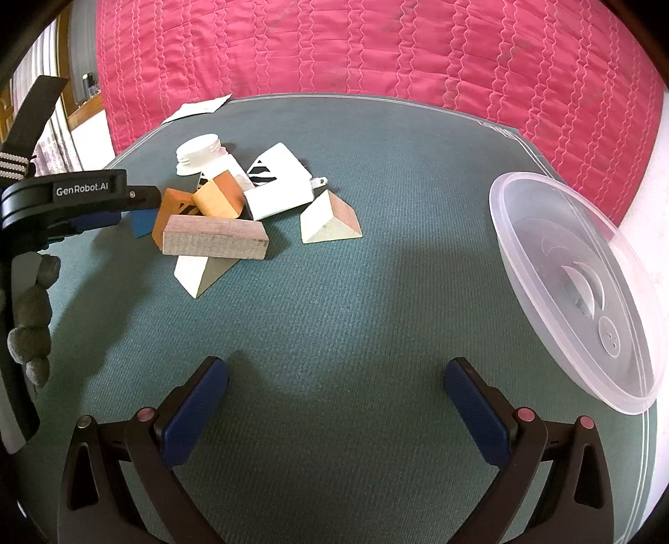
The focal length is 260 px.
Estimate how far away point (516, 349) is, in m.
0.116
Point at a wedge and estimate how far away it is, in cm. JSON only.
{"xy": [330, 220], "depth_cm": 14.9}
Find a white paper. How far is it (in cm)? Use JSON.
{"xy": [201, 108], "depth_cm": 39.8}
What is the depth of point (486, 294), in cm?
13.8
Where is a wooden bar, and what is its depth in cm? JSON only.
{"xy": [215, 241], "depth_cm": 12.7}
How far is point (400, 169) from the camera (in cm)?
22.1
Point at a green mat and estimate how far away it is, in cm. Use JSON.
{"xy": [335, 293], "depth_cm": 13.8}
